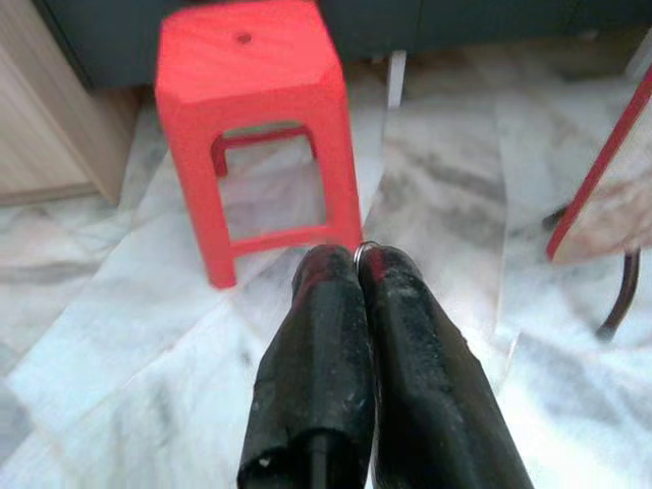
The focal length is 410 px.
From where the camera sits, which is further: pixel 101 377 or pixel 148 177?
pixel 148 177

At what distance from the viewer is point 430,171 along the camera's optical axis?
3.394 feet

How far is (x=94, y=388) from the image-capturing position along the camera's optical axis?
2.471ft

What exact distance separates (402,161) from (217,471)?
0.801 meters

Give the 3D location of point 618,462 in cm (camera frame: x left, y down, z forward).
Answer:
(-47.4, 36.0, 65.8)

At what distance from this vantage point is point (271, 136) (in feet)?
3.237

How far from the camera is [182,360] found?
779 millimetres

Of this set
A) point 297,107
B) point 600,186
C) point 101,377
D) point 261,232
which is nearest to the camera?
point 600,186

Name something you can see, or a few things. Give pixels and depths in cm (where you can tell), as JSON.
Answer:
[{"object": "red stool", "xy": [254, 113], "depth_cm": 57.6}, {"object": "thin metal ring", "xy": [365, 247]}]

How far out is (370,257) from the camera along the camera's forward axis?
8.5cm

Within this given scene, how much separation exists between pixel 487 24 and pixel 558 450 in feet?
2.863

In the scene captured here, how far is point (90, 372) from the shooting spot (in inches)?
30.42

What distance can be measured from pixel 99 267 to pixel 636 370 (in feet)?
3.602

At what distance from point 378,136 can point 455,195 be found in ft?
0.931

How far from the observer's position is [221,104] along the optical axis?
0.557 meters

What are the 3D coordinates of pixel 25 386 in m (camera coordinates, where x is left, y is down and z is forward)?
(0.564, 0.276, 0.762)

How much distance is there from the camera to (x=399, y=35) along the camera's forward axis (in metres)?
0.915

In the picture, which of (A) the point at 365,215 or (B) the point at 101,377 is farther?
(A) the point at 365,215
